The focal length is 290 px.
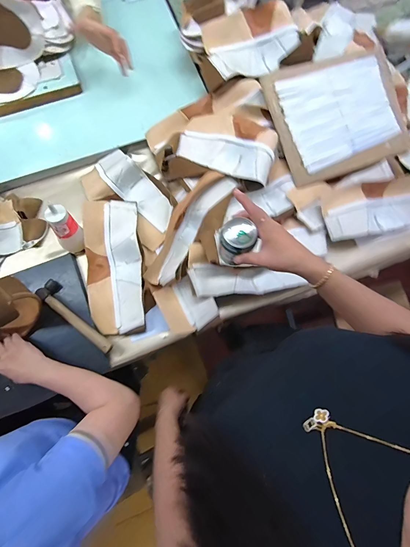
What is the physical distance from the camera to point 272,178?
766 millimetres

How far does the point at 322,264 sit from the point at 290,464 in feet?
0.936

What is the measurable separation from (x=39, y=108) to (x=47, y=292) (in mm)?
512

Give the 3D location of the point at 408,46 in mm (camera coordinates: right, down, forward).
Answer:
(586, -653, 835)

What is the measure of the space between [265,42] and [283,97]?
188mm

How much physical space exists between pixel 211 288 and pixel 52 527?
0.467 m

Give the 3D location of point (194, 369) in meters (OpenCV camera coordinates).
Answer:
(-0.050, 0.471, 1.432)

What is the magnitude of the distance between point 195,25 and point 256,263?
703 mm

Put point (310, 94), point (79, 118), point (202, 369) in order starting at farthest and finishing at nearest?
point (202, 369) → point (79, 118) → point (310, 94)

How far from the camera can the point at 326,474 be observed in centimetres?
20.1

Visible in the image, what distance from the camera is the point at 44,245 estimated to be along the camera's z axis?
2.424 feet

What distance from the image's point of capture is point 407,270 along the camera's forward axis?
1.366 metres

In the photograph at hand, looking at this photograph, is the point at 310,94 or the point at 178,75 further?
the point at 178,75

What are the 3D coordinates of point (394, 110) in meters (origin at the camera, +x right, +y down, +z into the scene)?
(0.519, -0.446, 0.795)

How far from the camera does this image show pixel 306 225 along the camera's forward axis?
72.3 centimetres

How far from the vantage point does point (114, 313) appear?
0.684 m

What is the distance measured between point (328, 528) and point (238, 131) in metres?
0.715

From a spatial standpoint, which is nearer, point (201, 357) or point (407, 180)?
point (407, 180)

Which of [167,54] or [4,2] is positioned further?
[167,54]

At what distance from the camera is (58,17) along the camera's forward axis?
0.819m

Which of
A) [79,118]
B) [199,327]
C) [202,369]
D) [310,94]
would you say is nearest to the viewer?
[199,327]

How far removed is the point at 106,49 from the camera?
0.712m

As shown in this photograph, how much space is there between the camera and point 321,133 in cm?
73.7
